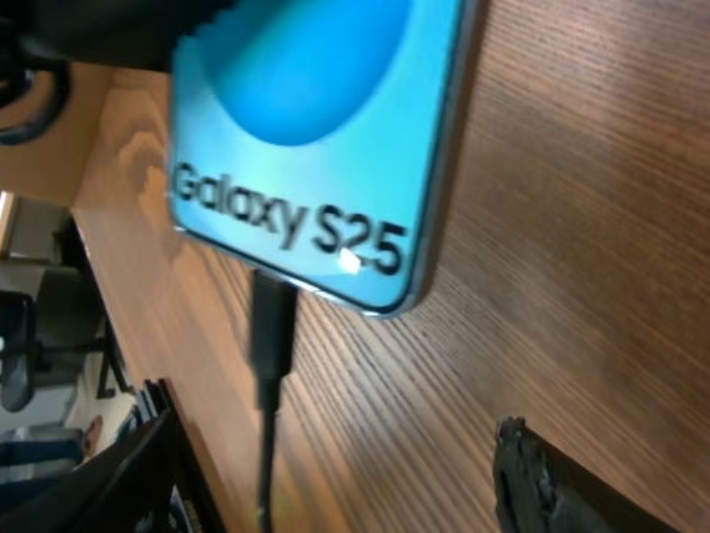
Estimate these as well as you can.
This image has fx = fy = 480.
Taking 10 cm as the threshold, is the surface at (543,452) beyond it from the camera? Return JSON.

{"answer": false}

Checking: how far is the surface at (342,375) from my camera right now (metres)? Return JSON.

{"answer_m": 0.283}

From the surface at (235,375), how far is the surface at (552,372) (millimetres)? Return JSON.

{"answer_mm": 236}

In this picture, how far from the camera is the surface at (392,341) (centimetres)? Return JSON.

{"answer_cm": 25.9}

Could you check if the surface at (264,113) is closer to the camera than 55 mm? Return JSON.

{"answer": false}

